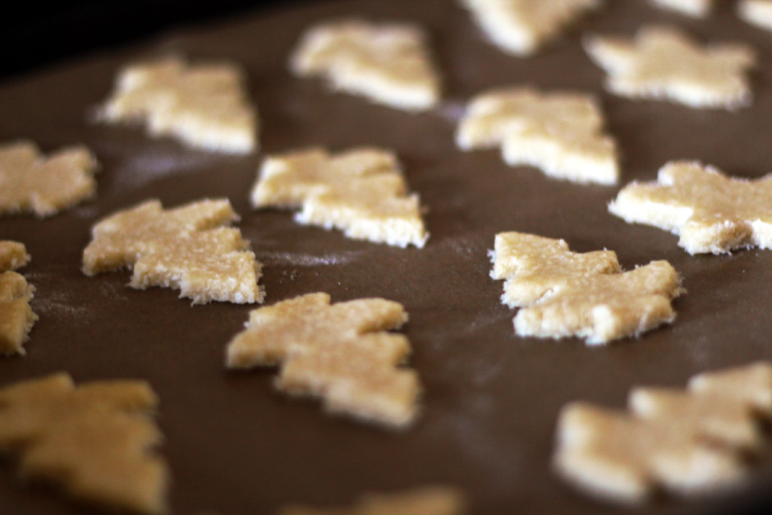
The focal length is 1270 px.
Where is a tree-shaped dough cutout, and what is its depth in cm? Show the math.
Pixel: (335, 356)
Endpoints: (246, 324), (419, 385)
Span in pixels = sqrt((419 - 246)^2 + (385 - 324)^2) = 183 px
Actual span ≈ 4.7 cm
Depth = focal length * actual span / span in pixels = 1270 * 4.7 / 183 = 32.6 cm
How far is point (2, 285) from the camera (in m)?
0.36
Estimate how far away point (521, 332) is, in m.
0.34
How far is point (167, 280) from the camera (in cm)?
36.5
